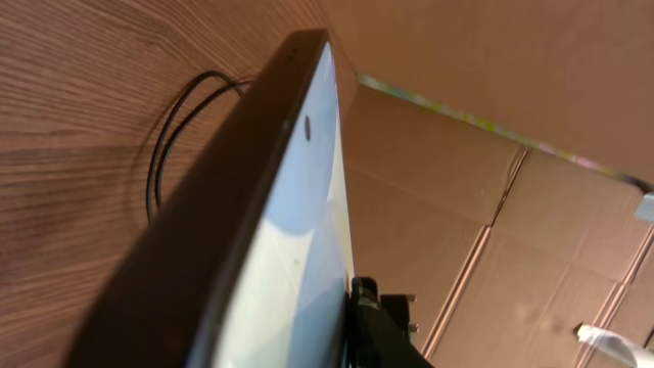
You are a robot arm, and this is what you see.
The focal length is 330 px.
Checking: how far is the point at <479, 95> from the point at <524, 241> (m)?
approx 0.379m
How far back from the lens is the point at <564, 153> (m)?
Somewhere near 0.760m.
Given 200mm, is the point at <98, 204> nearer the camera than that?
No.
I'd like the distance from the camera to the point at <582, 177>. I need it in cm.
Its depth is about 75.2cm.
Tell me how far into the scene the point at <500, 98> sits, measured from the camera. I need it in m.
0.603m, roughly.
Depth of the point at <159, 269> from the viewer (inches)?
Approximately 1.5in.
